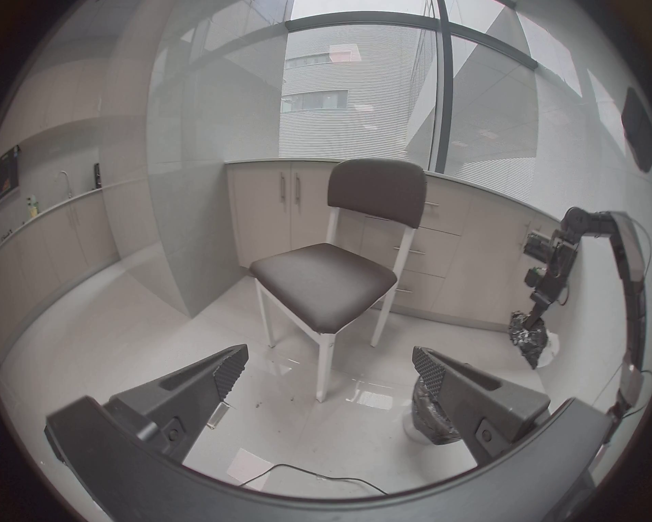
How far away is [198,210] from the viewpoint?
759 millimetres

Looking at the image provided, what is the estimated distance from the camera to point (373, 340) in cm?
78.3

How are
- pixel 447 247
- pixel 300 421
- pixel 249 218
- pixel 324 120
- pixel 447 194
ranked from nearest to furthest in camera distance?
1. pixel 300 421
2. pixel 447 194
3. pixel 447 247
4. pixel 249 218
5. pixel 324 120

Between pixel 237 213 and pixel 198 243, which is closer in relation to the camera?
pixel 198 243

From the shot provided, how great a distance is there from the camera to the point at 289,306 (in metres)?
0.419

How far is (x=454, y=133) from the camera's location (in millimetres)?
799

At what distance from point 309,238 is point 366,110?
38.85 inches

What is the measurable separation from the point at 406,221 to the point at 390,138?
885 millimetres

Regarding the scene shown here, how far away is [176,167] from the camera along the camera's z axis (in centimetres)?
57.5

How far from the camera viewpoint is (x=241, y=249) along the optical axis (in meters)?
1.089

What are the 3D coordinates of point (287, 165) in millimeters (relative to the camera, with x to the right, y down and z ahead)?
(-182, -449, 764)

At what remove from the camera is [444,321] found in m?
0.936

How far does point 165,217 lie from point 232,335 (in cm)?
64.1

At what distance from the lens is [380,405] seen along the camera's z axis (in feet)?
1.788

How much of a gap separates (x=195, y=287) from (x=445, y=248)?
4.211 ft

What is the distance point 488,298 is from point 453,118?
109.6 cm

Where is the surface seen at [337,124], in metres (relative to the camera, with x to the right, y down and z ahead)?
(0.083, -0.975, 1.070)

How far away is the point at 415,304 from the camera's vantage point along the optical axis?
2.927 ft

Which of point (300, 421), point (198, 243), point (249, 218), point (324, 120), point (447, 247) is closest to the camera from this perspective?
point (300, 421)

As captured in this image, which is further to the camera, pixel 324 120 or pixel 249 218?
pixel 324 120

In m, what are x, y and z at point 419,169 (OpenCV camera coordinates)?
(0.281, -0.276, 0.459)

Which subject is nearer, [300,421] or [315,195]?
[300,421]

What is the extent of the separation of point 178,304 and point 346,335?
0.951m
